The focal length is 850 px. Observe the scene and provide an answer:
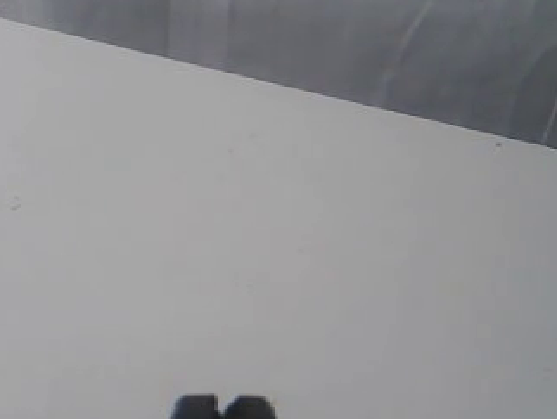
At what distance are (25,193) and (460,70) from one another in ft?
1.49

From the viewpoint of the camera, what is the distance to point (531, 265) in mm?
524

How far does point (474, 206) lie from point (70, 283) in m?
0.28

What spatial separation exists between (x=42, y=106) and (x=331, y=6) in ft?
1.04

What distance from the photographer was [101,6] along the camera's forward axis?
86.4 centimetres

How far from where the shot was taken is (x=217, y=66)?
2.839 ft

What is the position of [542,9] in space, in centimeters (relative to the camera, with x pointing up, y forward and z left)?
(17.2, 76.5, -22.6)

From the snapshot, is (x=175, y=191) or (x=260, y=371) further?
(x=175, y=191)

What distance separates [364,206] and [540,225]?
115 mm

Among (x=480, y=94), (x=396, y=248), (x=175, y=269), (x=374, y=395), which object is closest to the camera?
(x=374, y=395)

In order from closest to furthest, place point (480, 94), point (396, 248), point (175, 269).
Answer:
point (175, 269) < point (396, 248) < point (480, 94)

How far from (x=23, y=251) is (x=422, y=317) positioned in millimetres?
218

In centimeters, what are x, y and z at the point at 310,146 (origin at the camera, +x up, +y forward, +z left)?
(4.6, 62.5, -2.3)

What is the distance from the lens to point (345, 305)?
1.507 ft

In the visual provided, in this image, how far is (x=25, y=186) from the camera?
0.52 m

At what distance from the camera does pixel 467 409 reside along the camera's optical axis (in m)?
0.40

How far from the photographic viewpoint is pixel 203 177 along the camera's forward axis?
560mm

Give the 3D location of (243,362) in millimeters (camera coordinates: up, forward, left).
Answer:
(-73, 405, 17)

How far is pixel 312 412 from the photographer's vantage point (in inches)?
15.06

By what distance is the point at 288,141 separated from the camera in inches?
24.74

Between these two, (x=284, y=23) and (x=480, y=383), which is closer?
(x=480, y=383)

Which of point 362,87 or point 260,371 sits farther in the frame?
point 362,87

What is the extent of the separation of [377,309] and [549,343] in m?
0.09
